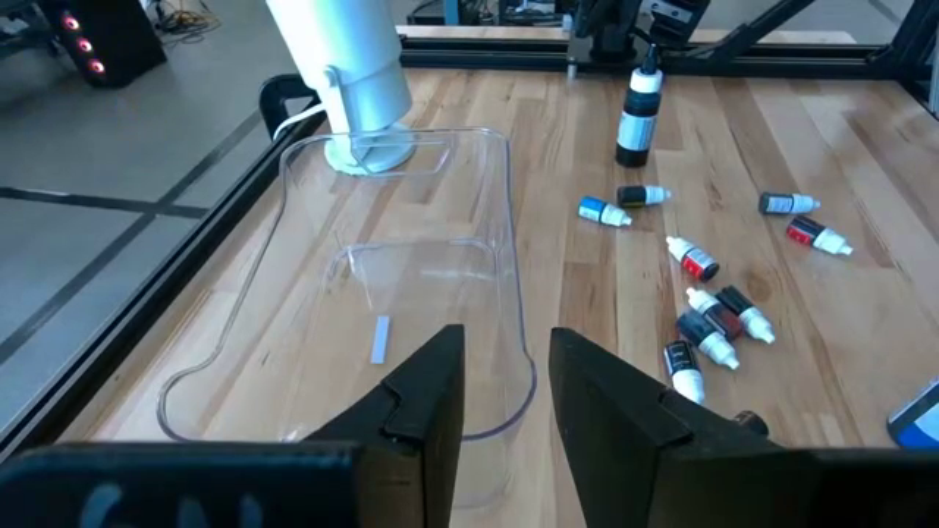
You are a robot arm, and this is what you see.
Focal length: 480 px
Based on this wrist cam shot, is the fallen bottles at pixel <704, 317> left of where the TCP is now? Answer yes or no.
no
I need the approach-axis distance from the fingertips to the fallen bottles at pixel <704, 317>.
8.4 in or so.
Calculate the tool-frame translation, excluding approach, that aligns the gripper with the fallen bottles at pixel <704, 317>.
Go 6.1 in to the right and 3.7 in down.
